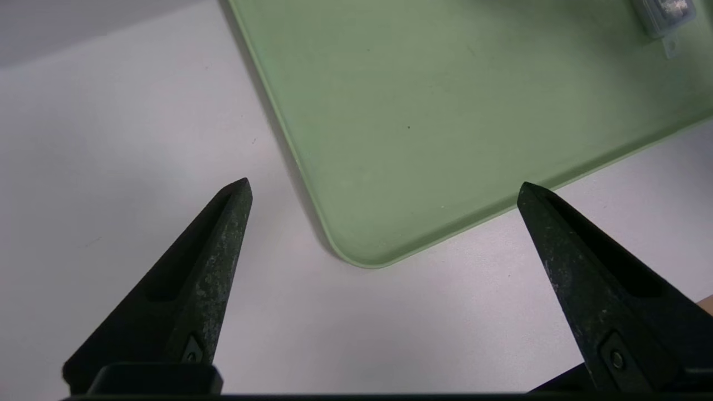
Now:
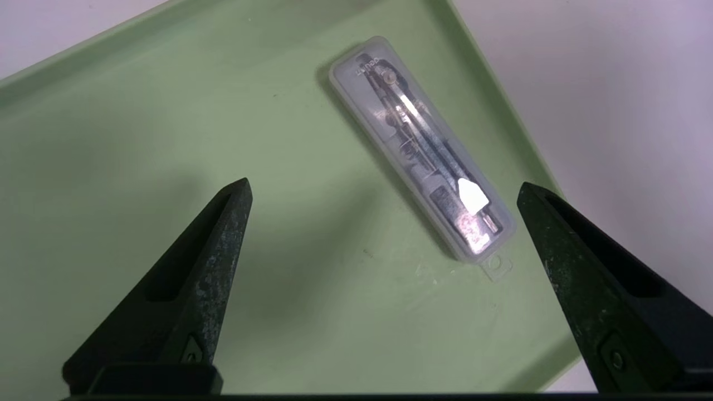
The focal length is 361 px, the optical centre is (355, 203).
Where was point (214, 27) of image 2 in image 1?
out of view
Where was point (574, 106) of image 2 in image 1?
out of view
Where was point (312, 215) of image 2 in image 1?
out of view
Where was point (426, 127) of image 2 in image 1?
out of view
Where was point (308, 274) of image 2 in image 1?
[557, 21]
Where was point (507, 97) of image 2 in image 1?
out of view
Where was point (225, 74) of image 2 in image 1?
out of view
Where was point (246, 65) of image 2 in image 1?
out of view
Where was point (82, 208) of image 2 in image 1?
out of view
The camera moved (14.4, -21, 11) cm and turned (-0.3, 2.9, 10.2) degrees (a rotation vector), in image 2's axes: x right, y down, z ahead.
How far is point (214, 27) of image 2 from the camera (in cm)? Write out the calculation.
Same point in image 1: out of view, so can't triangulate
Depth by eye ≈ 18.0 cm
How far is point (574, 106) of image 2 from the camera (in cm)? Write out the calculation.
Same point in image 1: out of view, so can't triangulate
Depth by eye ≈ 21.7 cm
